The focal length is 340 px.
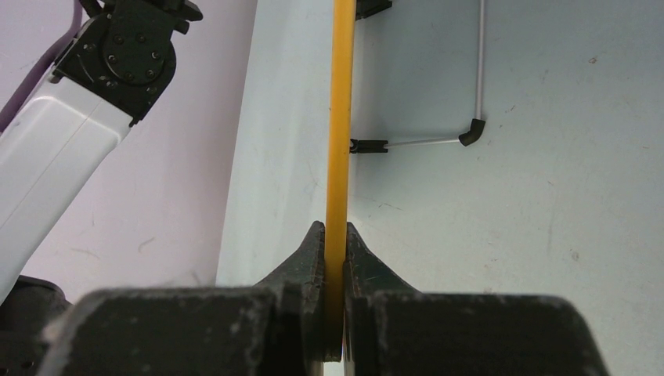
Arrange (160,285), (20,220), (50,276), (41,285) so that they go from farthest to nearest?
(160,285) → (50,276) → (41,285) → (20,220)

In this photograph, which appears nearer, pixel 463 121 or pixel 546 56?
pixel 546 56

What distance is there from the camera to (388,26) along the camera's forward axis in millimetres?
362

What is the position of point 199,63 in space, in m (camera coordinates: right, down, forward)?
(-0.253, -0.234, 0.625)

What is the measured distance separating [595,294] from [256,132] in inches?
19.36

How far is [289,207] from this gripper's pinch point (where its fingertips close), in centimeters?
34.4

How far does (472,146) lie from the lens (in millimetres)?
289

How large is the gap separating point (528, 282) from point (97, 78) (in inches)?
13.51

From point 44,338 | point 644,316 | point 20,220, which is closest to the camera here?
point 644,316

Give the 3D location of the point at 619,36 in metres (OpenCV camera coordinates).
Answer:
(0.186, -0.100, 0.218)

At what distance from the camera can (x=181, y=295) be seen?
3.5 cm

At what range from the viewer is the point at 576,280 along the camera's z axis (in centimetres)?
23.0

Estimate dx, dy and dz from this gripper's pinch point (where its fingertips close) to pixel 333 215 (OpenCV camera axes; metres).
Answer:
(0.000, -0.009, -0.045)

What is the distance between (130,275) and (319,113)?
493mm

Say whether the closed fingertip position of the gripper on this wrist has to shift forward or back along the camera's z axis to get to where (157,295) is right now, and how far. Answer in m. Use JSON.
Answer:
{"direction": "back", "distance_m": 0.114}

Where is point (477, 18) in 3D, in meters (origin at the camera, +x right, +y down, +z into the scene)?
(0.123, -0.147, 0.289)

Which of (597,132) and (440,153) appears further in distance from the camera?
(440,153)

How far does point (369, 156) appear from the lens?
0.376 m

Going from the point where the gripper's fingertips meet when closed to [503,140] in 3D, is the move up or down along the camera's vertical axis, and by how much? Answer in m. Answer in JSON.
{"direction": "up", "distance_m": 0.056}

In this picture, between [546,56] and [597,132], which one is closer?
[597,132]

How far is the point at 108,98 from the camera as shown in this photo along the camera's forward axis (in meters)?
0.236

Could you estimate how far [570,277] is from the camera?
0.233 m

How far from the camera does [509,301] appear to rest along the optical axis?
34 mm

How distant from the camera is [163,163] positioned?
2.058ft

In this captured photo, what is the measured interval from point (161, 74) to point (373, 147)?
0.686ft

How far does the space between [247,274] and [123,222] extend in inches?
10.05

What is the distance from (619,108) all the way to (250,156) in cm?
48.9
